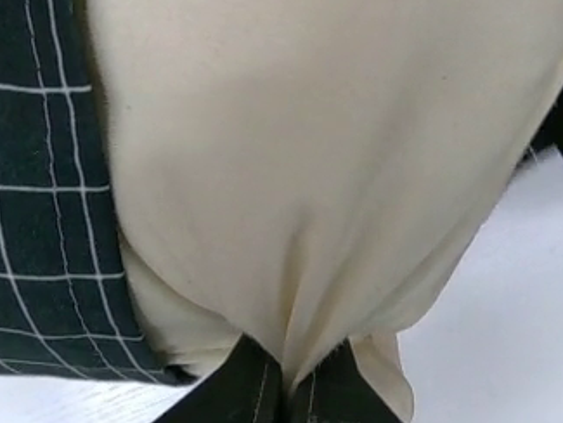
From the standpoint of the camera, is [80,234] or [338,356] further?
[80,234]

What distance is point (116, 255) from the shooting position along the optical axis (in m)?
0.179

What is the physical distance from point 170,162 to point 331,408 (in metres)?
0.087

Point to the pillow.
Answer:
(340, 91)

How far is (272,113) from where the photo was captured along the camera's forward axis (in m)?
0.157

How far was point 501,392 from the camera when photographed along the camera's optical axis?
0.304 meters

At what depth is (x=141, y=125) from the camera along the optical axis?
6.45 inches

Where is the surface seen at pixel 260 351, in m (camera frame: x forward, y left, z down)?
(0.115, 0.003, 0.024)

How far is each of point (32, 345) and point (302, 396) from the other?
0.432 feet

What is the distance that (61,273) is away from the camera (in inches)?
7.39

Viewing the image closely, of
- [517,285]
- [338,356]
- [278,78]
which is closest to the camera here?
[338,356]

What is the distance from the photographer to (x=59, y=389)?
0.257 metres

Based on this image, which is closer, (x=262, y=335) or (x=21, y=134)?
(x=262, y=335)

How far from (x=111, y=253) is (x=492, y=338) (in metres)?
0.186

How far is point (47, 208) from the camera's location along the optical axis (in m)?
0.186

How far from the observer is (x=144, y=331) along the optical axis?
182 millimetres

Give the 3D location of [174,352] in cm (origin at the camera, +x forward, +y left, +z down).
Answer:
(18.3, 2.9, 3.8)

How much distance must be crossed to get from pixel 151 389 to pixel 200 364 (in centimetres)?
9.3
